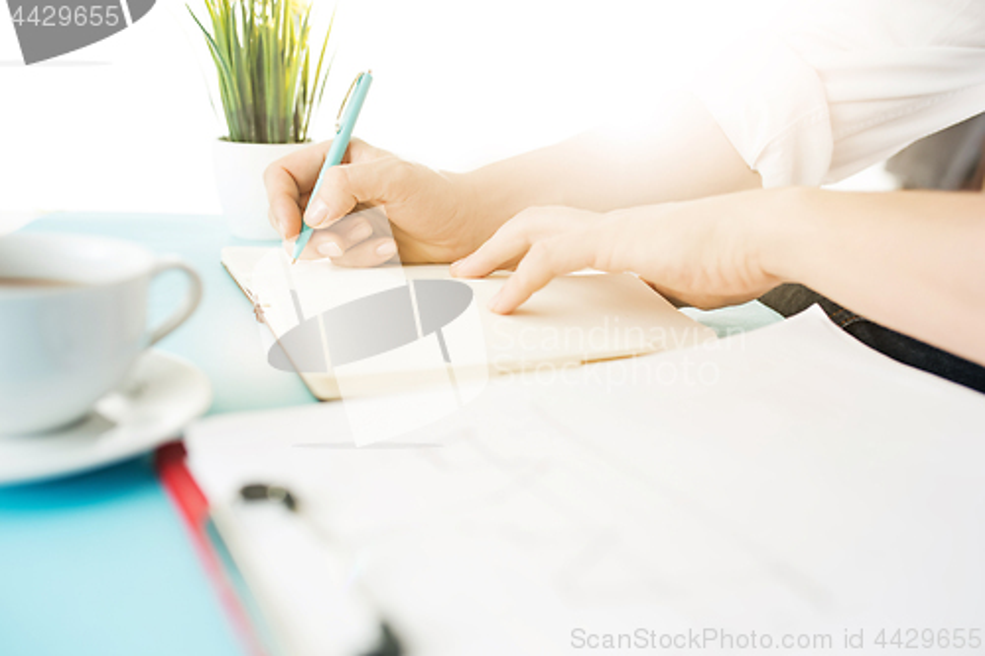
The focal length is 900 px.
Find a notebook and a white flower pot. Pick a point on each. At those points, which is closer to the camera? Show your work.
Notebook: pixel (463, 337), depth ≈ 48.0 cm
White flower pot: pixel (247, 186), depth ≈ 70.8 cm
Comparison: 48.0 < 70.8
Closer: notebook
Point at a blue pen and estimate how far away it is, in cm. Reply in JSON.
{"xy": [337, 142], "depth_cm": 62.1}
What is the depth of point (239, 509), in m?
0.342
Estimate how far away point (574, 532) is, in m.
0.342
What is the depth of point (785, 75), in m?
0.637
